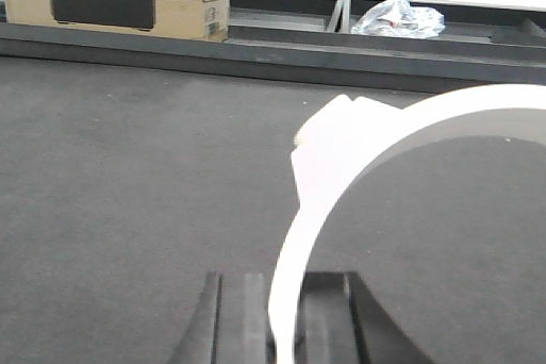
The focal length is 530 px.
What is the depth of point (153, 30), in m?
1.197
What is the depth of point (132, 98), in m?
1.071
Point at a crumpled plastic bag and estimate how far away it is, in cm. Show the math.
Location: (395, 18)
Opposite edges: (363, 15), (443, 20)
Size in the image = sqrt((443 - 363)**2 + (20 - 15)**2) = 80 px
Physical size ~ 27.5 cm
Distance = focal length * physical size / size in the image = 530 * 27.5 / 80 = 182.2 cm
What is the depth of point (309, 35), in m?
1.387
